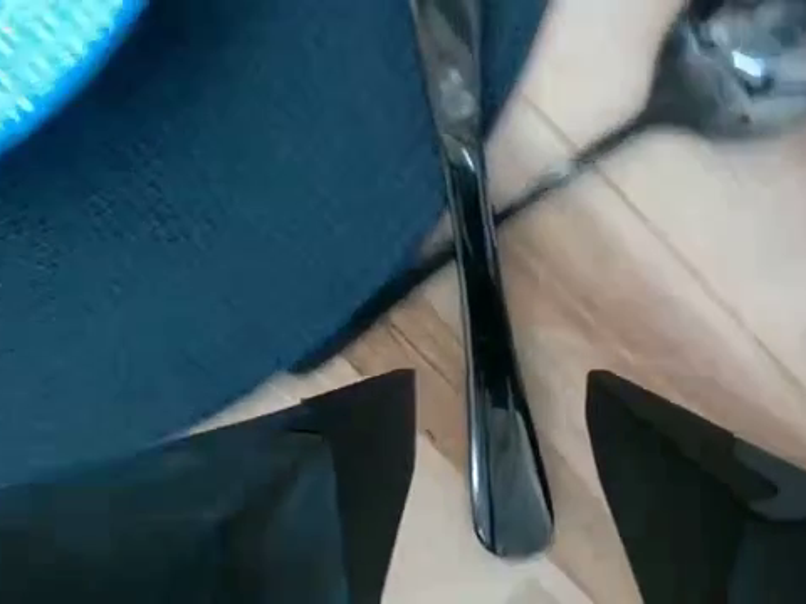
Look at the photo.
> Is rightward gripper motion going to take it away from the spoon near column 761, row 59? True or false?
false
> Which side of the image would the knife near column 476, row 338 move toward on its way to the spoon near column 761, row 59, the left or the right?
right
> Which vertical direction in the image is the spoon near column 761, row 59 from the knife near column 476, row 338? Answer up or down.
up
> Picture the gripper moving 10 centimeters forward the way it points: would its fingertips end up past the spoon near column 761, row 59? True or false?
true
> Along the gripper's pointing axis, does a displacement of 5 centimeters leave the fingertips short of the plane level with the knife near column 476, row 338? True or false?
false
